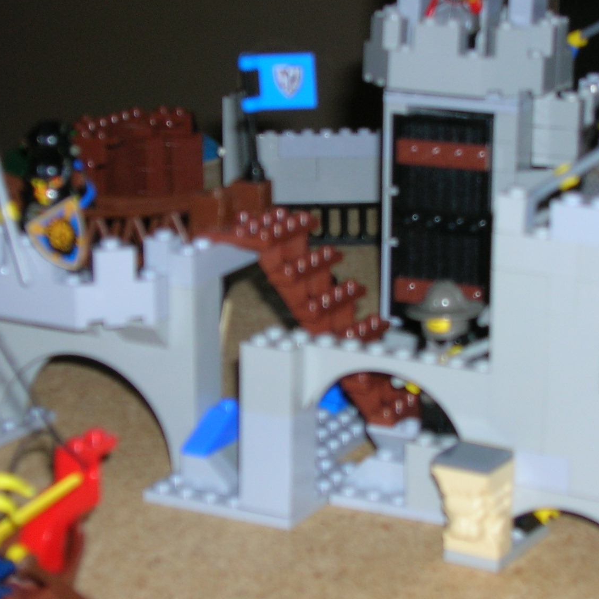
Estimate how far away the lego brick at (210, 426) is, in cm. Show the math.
Opposite edges: (236, 399), (196, 457)
True size ≈ 2.1 cm
Apparent size = √((236 - 196)² + (457 - 399)²) = 70 px
Focal length ≈ 2030 px
Distance from the camera = focal length × true size / apparent size = 2030 × 2.1 / 70 = 60.9 cm
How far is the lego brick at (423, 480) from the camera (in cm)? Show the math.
Opposite edges: (433, 434), (420, 520)
True size ≈ 2.5 cm
Apparent size = √((433 - 420)² + (520 - 434)²) = 87 px
Distance from the camera = focal length × true size / apparent size = 2030 × 2.5 / 87 = 58.3 cm
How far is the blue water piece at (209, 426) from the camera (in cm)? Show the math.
Opposite edges: (235, 398), (195, 456)
True size ≈ 2.1 cm
Apparent size = √((235 - 195)² + (456 - 398)²) = 70 px
Distance from the camera = focal length × true size / apparent size = 2030 × 2.1 / 70 = 60.9 cm
